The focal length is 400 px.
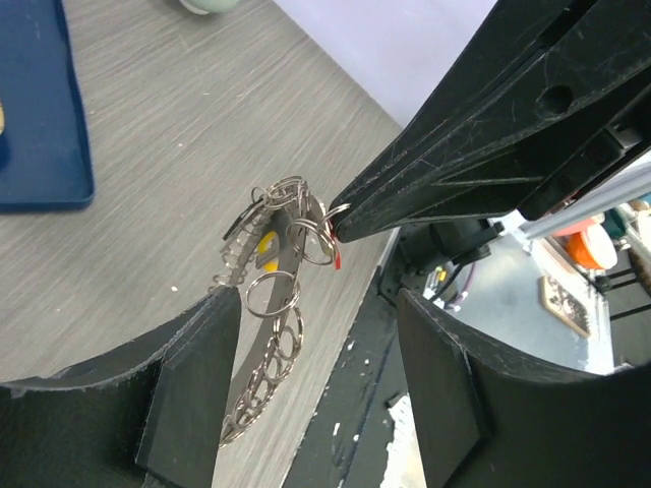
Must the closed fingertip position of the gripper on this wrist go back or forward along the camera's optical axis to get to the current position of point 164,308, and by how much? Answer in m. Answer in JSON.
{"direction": "forward", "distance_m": 0.218}

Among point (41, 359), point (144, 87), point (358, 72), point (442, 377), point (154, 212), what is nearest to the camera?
point (442, 377)

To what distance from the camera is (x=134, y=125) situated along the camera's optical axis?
0.43 m

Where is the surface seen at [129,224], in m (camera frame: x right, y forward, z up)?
(-0.189, 0.381, 0.021)

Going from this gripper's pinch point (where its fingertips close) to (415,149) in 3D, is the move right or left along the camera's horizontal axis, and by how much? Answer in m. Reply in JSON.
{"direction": "right", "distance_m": 0.032}

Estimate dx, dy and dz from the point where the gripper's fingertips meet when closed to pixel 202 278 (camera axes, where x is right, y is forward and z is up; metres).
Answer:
(-0.121, 0.252, -0.014)

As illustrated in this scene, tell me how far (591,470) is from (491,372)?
0.02m

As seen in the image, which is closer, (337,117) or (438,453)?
(438,453)

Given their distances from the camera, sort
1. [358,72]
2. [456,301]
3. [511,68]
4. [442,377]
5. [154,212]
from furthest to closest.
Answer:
[358,72]
[456,301]
[154,212]
[511,68]
[442,377]

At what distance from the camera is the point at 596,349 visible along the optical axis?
0.81 meters

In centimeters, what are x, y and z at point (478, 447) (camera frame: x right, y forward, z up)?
(2.8, 7.3, -3.7)

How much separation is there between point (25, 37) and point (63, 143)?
12.6 centimetres

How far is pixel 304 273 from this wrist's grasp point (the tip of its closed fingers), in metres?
0.33

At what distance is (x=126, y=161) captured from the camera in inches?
15.95

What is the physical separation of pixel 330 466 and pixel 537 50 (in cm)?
39.8

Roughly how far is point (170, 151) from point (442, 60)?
482 millimetres

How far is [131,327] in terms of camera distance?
346mm

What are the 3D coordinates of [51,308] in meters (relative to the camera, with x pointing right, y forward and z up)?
(-0.222, 0.318, -0.050)

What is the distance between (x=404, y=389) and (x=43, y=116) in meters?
0.48

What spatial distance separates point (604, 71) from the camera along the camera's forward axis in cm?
10.2

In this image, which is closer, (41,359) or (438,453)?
(438,453)

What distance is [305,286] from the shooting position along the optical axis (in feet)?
1.53

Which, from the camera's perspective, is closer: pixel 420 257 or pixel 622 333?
pixel 420 257

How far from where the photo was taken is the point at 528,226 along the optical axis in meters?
0.82

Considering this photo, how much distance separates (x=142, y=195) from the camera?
400 millimetres

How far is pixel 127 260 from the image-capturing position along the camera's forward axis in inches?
14.43

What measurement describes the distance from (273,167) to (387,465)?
0.37 m
